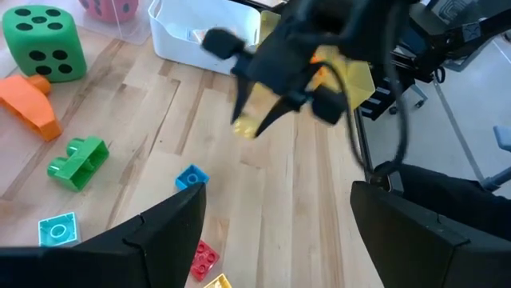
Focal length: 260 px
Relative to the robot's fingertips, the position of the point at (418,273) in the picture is lower.
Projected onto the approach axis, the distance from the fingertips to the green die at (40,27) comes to 28.1 cm.
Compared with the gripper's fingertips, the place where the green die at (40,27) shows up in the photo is higher.
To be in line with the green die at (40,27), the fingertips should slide 30.4 cm left.
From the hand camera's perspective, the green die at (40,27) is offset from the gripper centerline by 8.8 cm up.
